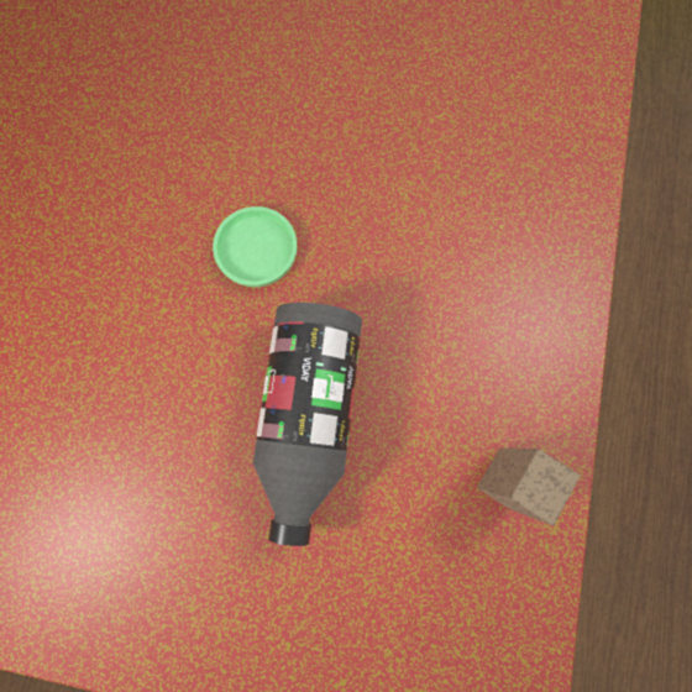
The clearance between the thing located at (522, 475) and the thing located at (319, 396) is 0.11 m.
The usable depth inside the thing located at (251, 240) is 0.01 m.
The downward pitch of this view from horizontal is 78 deg.
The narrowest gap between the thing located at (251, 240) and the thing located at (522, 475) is 0.23 m.
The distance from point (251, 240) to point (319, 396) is 0.17 m.
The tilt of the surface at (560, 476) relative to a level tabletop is 0 deg.
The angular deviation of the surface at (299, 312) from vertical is 69 deg.
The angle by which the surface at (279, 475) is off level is 36 deg.
